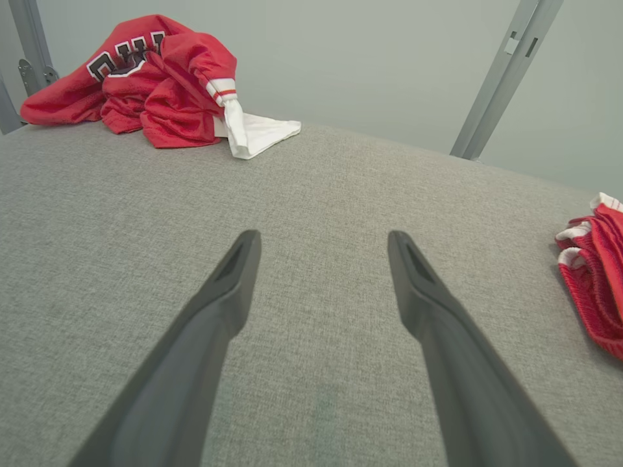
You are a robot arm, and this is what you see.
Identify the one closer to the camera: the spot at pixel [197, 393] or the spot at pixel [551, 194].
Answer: the spot at pixel [197, 393]
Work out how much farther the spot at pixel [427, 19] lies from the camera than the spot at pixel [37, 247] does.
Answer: 375 mm
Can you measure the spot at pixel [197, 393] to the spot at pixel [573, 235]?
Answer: 294 mm
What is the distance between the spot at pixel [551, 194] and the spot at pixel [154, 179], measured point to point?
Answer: 422 mm
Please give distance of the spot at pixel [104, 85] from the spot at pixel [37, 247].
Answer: 182 mm
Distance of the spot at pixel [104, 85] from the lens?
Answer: 291 mm
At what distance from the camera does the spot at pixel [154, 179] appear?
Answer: 252 mm
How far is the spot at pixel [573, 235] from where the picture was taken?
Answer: 243 mm
